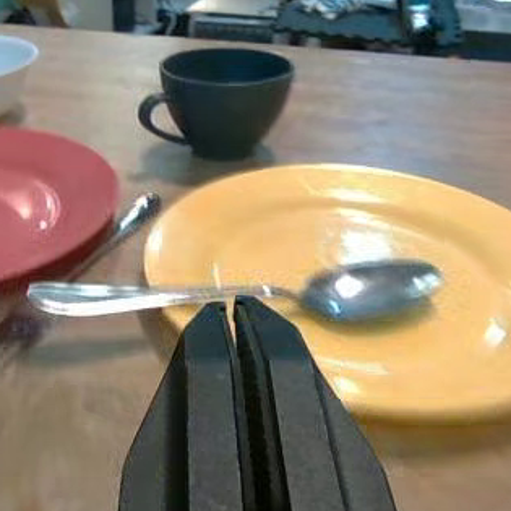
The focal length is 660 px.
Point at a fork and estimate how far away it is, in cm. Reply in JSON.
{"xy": [23, 325], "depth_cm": 31.2}
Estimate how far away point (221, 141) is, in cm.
45.0
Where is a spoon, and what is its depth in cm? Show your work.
Position in the image: (383, 287)
Endpoints: (45, 311), (439, 286)
Size in pixels = sqrt((439 - 45)**2 + (311 - 286)**2) = 395 px
True size ~ 18.1 cm
Distance from the camera = focal length * true size / size in pixels = 660 * 18.1 / 395 = 30.2 cm
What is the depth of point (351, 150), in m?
0.504
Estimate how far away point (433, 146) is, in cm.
51.7
